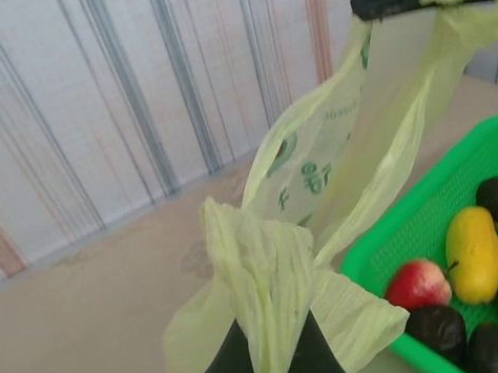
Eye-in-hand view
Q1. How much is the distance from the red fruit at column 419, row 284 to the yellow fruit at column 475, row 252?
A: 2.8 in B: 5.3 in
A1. A

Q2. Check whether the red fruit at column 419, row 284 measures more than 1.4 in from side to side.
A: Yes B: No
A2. A

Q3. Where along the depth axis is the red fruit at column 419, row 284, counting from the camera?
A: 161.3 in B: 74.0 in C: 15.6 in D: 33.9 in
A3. C

